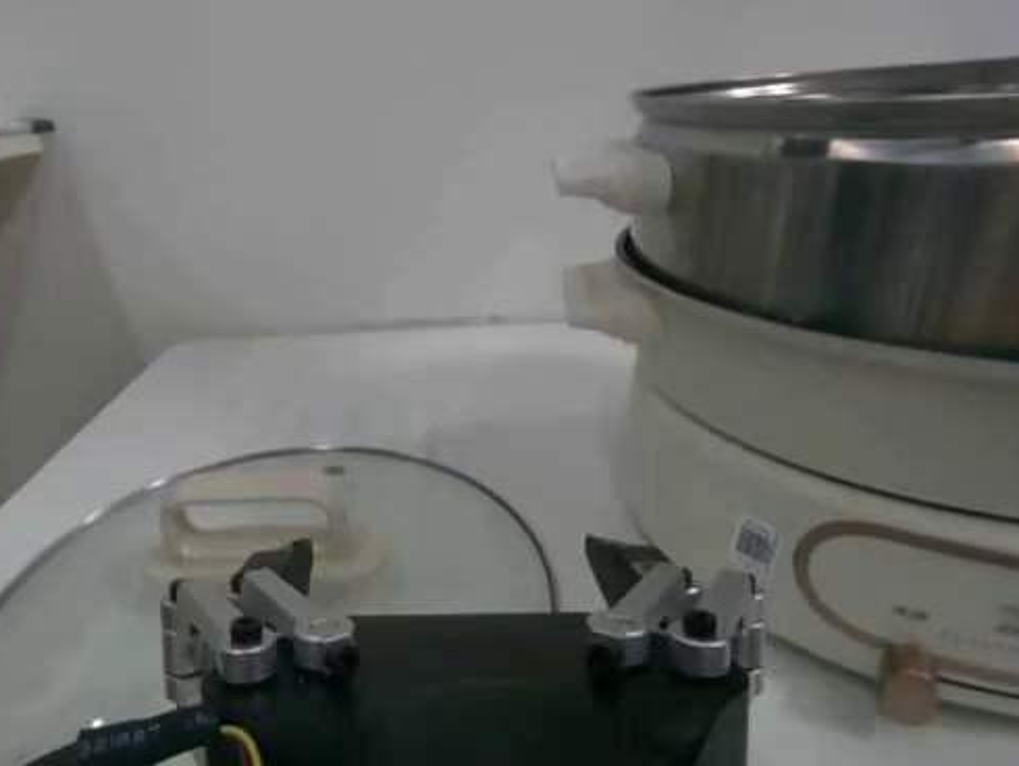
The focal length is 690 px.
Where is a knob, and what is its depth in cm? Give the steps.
Pixel: (907, 679)
Endpoints: (907, 646), (907, 725)
Apparent span = 725 − 646 = 79 px
True span ≈ 2.8 cm
Depth = focal length × true span ÷ apparent span = 690 × 2.8 ÷ 79 = 24.5 cm
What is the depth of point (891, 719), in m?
0.26
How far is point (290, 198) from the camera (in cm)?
66.5
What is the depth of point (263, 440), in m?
0.51
